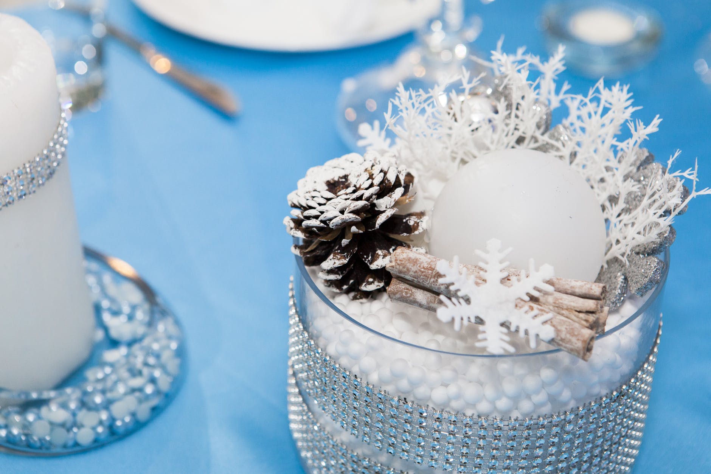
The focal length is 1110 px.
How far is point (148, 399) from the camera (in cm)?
53.9
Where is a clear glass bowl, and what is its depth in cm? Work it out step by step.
Pixel: (471, 365)
Endpoints: (308, 334), (638, 369)
Apparent size = sqrt((638 - 308)^2 + (369 - 334)^2) = 332 px
Actual size ≈ 12.8 cm
Distance = focal length * actual size / apparent size = 1110 * 12.8 / 332 = 42.8 cm
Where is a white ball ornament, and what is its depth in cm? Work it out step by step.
Pixel: (521, 213)
Endpoints: (437, 199), (605, 230)
Apparent size = sqrt((605 - 437)^2 + (230 - 199)^2) = 171 px
Actual size ≈ 6.9 cm
Distance = focal length * actual size / apparent size = 1110 * 6.9 / 171 = 44.8 cm
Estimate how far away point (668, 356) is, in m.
0.57
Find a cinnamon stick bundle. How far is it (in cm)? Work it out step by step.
Pixel: (559, 303)
Endpoints: (386, 267), (606, 322)
Apparent size = sqrt((606 - 386)^2 + (322 - 267)^2) = 227 px
Actual size ≈ 8.7 cm
Distance = focal length * actual size / apparent size = 1110 * 8.7 / 227 = 42.5 cm
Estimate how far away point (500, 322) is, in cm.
41.1
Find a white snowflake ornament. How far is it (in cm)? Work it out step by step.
Pixel: (496, 300)
Endpoints: (437, 268), (553, 330)
Apparent size = sqrt((553 - 437)^2 + (330 - 268)^2) = 132 px
Actual size ≈ 4.9 cm
Distance = focal length * actual size / apparent size = 1110 * 4.9 / 132 = 41.2 cm
